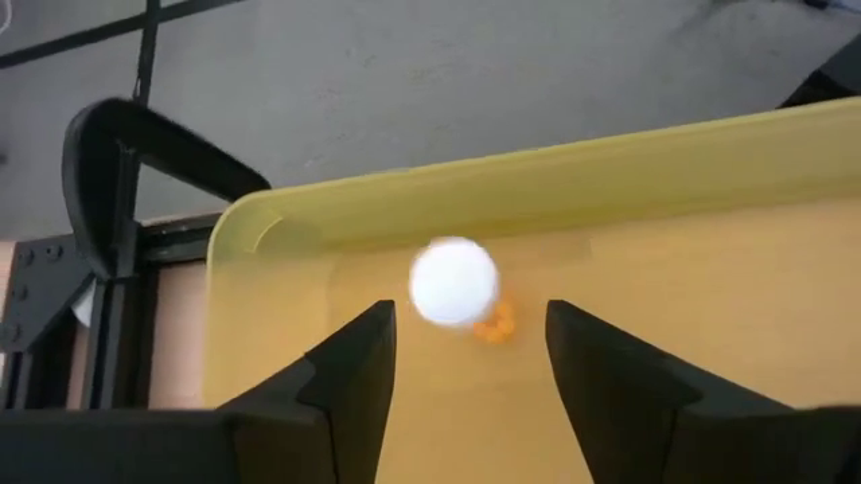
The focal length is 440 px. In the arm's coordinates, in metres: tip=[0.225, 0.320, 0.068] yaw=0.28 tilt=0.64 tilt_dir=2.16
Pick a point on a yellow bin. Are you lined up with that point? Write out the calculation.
Yellow bin: pixel (682, 227)
Spot straight below the gripper: (480, 325)
Offset right in the picture ≈ 0.073 m
Offset up in the picture ≈ 0.039 m
Picture right, in the arm's axes = (cos(yaw), sin(yaw)) = (cos(0.28), sin(0.28)) = (0.961, 0.276)
Picture up, in the arm's axes = (-sin(yaw), cos(yaw)) = (-0.276, 0.961)
Move = offset right × picture right + offset up × picture up = 0.073 × (0.961, 0.276) + 0.039 × (-0.276, 0.961) = (0.059, 0.058) m
Target = tip + move = (0.225, 0.320) + (0.059, 0.058) = (0.284, 0.378) m
Length of the move = √(0.059² + 0.058²) = 0.083 m
Lined up (within 0.02 m)? 0.083 ≥ 0.02, so no
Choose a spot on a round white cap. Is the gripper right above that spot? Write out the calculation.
Round white cap: pixel (452, 274)
Spot straight below the gripper: (480, 325)
Offset right in the picture ≈ -0.007 m
Offset up in the picture ≈ 0.013 m
Picture right, in the arm's axes = (cos(yaw), sin(yaw)) = (cos(0.28), sin(0.28)) = (0.961, 0.276)
Picture up, in the arm's axes = (-sin(yaw), cos(yaw)) = (-0.276, 0.961)
Move = offset right × picture right + offset up × picture up = -0.007 × (0.961, 0.276) + 0.013 × (-0.276, 0.961) = (-0.010, 0.011) m
Target = tip + move = (0.225, 0.320) + (-0.010, 0.011) = (0.215, 0.331) m
Length of the move = √((-0.010)² + 0.011²) = 0.015 m
Lined up (within 0.02 m)? 0.015 < 0.02, so yes
